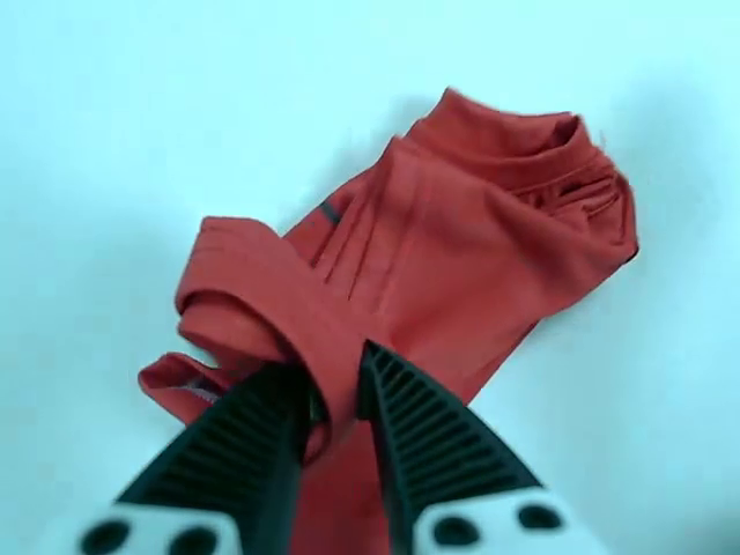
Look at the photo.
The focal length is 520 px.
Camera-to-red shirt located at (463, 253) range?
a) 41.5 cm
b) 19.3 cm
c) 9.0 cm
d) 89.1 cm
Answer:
b
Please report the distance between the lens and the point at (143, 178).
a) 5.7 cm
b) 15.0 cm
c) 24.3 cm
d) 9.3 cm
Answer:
c
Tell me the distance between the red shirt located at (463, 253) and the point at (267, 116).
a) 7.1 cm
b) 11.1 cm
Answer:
b
